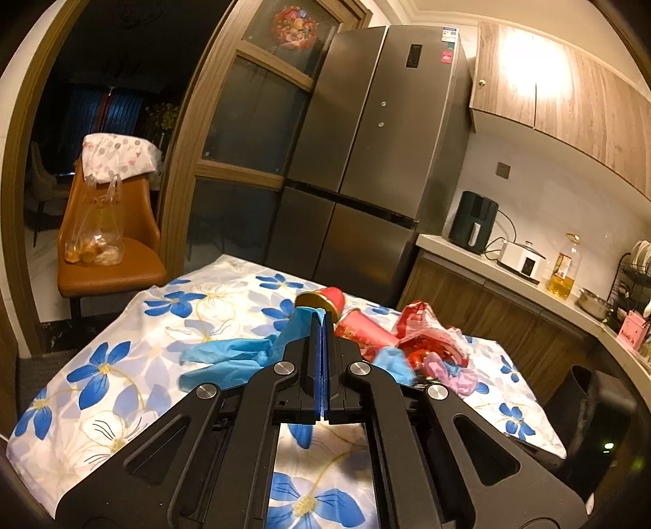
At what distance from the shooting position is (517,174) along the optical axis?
1088mm

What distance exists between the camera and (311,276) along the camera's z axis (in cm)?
118.8

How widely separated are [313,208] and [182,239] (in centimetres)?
62.5

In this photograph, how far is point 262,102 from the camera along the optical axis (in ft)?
3.335

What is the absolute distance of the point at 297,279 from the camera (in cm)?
57.0

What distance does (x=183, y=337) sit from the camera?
0.257 metres

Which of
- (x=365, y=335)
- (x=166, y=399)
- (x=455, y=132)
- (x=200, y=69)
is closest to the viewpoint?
(x=166, y=399)

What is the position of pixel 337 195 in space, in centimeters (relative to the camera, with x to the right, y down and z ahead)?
(6.5, -28.2, 106.4)

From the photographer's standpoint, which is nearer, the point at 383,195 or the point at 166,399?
the point at 166,399

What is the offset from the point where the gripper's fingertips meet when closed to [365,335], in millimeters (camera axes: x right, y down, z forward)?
(58, 68, 193)

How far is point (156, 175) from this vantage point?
0.883 metres

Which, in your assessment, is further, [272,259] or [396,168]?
[272,259]

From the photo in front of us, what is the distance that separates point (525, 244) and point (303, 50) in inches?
63.10

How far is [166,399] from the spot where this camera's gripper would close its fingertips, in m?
0.177

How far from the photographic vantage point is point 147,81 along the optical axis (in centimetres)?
218.6

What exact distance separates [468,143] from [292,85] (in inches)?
43.45

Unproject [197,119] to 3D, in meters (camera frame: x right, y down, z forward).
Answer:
(-0.507, -0.566, 0.790)

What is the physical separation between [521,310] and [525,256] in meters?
0.312

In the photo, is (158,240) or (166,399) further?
(158,240)

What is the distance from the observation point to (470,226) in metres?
1.084

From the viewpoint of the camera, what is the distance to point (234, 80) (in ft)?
2.745

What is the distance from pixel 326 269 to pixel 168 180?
2.605 ft

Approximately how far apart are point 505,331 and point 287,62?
1634 millimetres

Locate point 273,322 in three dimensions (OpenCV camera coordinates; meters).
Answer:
(-0.075, 0.096, 0.366)

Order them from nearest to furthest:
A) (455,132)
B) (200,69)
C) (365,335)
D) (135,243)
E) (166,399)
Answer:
(166,399) < (365,335) < (200,69) < (135,243) < (455,132)

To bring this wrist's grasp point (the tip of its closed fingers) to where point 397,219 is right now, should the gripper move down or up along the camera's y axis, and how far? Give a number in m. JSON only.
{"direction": "up", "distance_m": 0.187}

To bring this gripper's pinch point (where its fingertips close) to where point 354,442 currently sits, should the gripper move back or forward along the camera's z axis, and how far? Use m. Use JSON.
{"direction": "forward", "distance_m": 0.069}
